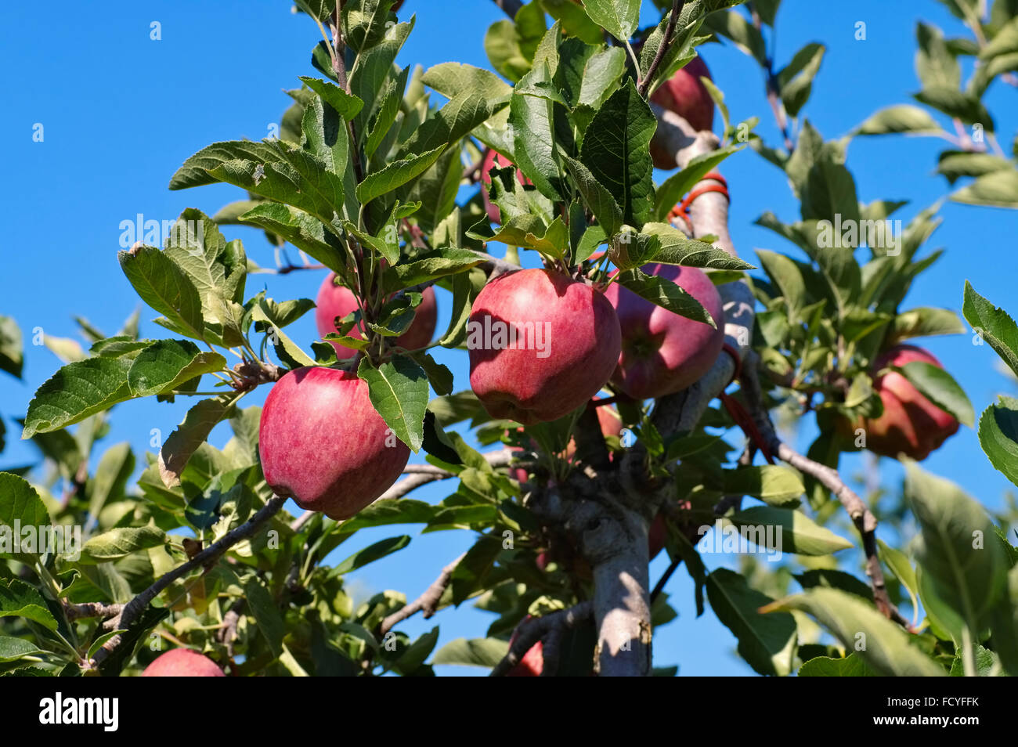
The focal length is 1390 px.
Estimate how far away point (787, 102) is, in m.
1.168
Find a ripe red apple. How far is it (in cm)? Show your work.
Position in the image: (539, 345)
Endpoints: (481, 400), (597, 290)
Size in pixels = sqrt((597 - 481)^2 + (400 - 290)^2) = 160 px
Real size: about 7.8 cm
Depth = focal length * real size / size in pixels = 1390 * 7.8 / 160 = 67.8 cm
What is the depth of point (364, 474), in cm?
67.4
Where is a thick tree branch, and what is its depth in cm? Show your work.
Position in the image: (828, 481)
Endpoints: (742, 372), (907, 624)
Size in pixels = sqrt((907 - 742)^2 + (624 - 372)^2) = 301 px
Real size: about 18.7 cm
Depth = focal length * real size / size in pixels = 1390 * 18.7 / 301 = 86.4 cm
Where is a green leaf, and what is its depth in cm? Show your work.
Position in the image: (864, 632)
Endpoints: (786, 597), (943, 675)
Size in pixels = sqrt((943 - 786)^2 + (675 - 597)^2) = 175 px
Real size: about 6.5 cm
Depth = focal length * real size / size in pixels = 1390 * 6.5 / 175 = 51.6 cm
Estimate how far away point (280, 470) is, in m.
0.677
